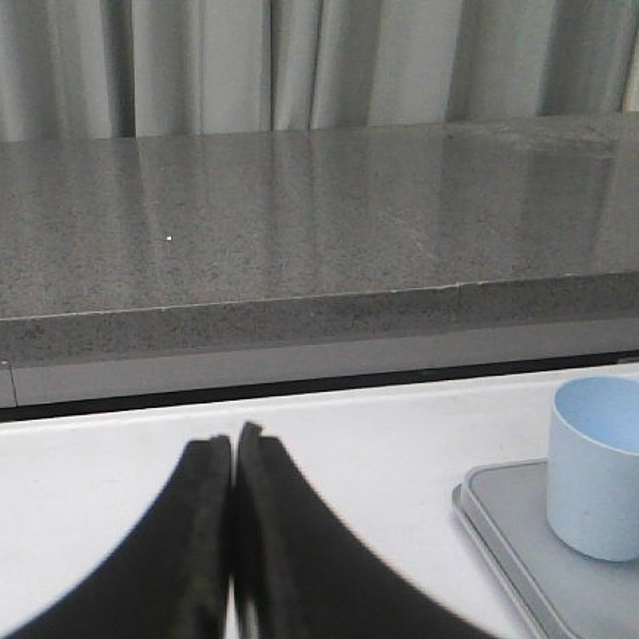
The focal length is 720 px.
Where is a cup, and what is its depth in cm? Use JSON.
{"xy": [622, 435], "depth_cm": 40.5}
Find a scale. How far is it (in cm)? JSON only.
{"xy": [616, 625], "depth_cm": 36.2}
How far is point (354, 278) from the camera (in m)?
0.60
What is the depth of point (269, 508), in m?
0.09
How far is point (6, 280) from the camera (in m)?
0.61
